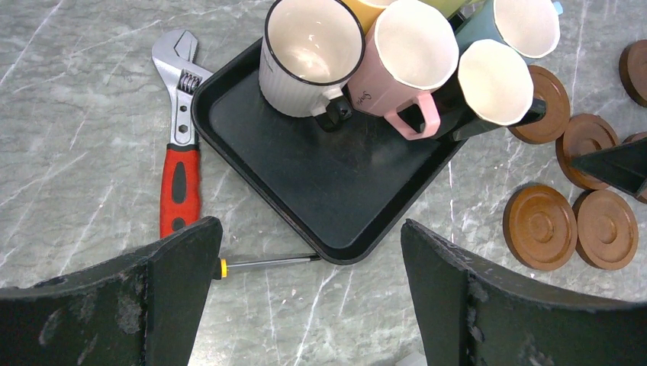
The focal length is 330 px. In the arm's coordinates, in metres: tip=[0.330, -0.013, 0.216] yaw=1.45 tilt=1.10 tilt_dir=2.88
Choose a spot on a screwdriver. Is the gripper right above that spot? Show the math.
Screwdriver: at (259, 264)
Where the gripper would land: (266, 237)
Error right in the picture ≈ -0.007 m
Error up in the picture ≈ -0.027 m
Picture right, in the arm's axes = (cos(yaw), sin(yaw)) = (cos(1.45), sin(1.45)) = (0.121, 0.993)
Picture up, in the arm's axes = (-sin(yaw), cos(yaw)) = (-0.993, 0.121)
Move = error right × picture right + error up × picture up = -0.007 × (0.121, 0.993) + (-0.027) × (-0.993, 0.121) = (0.026, -0.010) m
New position = tip + move = (0.330, -0.013) + (0.026, -0.010) = (0.356, -0.023) m
Distance to move = √(0.026² + (-0.010)²) = 0.028 m
Lined up (within 0.02 m)? 0.028 ≥ 0.02, so no
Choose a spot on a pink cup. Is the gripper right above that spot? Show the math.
Pink cup: at (410, 62)
Where the gripper would land: (266, 237)
Error right in the picture ≈ 0.114 m
Error up in the picture ≈ 0.157 m
Picture right, in the arm's axes = (cos(yaw), sin(yaw)) = (cos(1.45), sin(1.45)) = (0.121, 0.993)
Picture up, in the arm's axes = (-sin(yaw), cos(yaw)) = (-0.993, 0.121)
Move = error right × picture right + error up × picture up = 0.114 × (0.121, 0.993) + 0.157 × (-0.993, 0.121) = (-0.142, 0.132) m
New position = tip + move = (0.330, -0.013) + (-0.142, 0.132) = (0.188, 0.119) m
Distance to move = √((-0.142)² + 0.132²) = 0.194 m
Lined up (within 0.02 m)? 0.194 ≥ 0.02, so no
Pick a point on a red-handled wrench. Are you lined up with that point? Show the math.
Red-handled wrench: at (182, 75)
Where the gripper would land: (266, 237)
Error right in the picture ≈ -0.093 m
Error up in the picture ≈ 0.159 m
Picture right, in the arm's axes = (cos(yaw), sin(yaw)) = (cos(1.45), sin(1.45)) = (0.121, 0.993)
Picture up, in the arm's axes = (-sin(yaw), cos(yaw)) = (-0.993, 0.121)
Move = error right × picture right + error up × picture up = -0.093 × (0.121, 0.993) + 0.159 × (-0.993, 0.121) = (-0.169, -0.073) m
New position = tip + move = (0.330, -0.013) + (-0.169, -0.073) = (0.161, -0.086) m
Distance to move = √((-0.169)² + (-0.073)²) = 0.184 m
Lined up (within 0.02 m)? 0.184 ≥ 0.02, so no
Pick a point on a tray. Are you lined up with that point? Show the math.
Tray: at (342, 179)
Where the gripper would land: (266, 237)
Error right in the picture ≈ 0.081 m
Error up in the picture ≈ 0.065 m
Picture right, in the arm's axes = (cos(yaw), sin(yaw)) = (cos(1.45), sin(1.45)) = (0.121, 0.993)
Picture up, in the arm's axes = (-sin(yaw), cos(yaw)) = (-0.993, 0.121)
Move = error right × picture right + error up × picture up = 0.081 × (0.121, 0.993) + 0.065 × (-0.993, 0.121) = (-0.055, 0.088) m
New position = tip + move = (0.330, -0.013) + (-0.055, 0.088) = (0.275, 0.075) m
Distance to move = √((-0.055)² + 0.088²) = 0.104 m
Lined up (within 0.02 m)? 0.104 ≥ 0.02, so no
